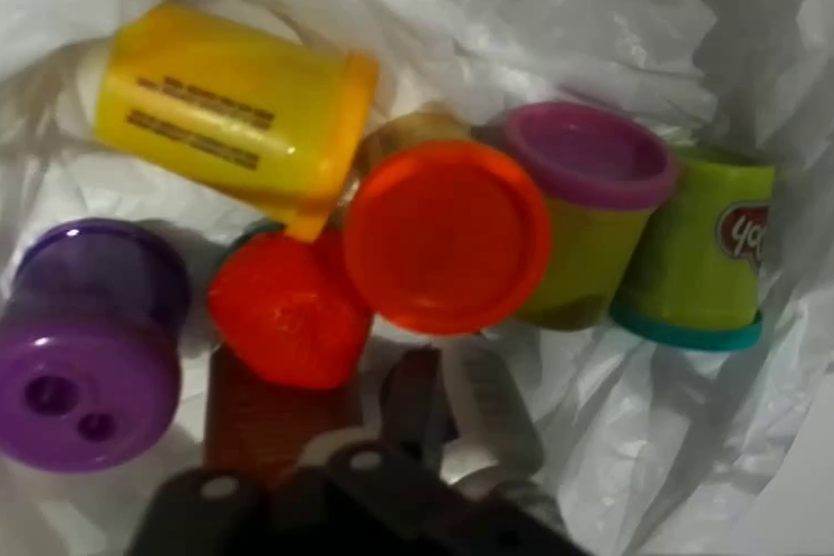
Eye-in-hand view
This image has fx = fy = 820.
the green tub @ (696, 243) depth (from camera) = 234 millimeters
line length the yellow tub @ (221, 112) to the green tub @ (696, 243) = 131 millimeters
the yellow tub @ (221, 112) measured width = 38 millimeters
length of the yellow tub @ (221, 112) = 56 millimeters
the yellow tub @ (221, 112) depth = 181 millimeters
